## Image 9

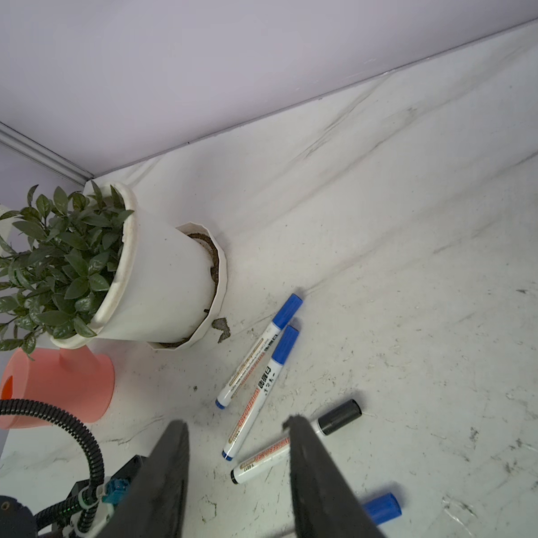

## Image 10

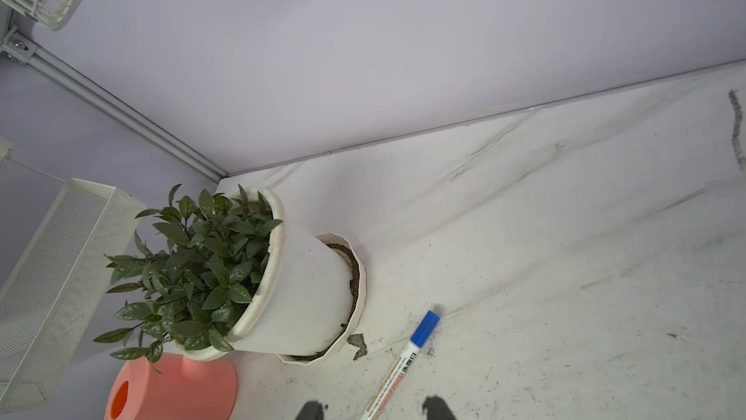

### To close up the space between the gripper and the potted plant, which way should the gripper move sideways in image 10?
left

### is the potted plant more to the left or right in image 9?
left

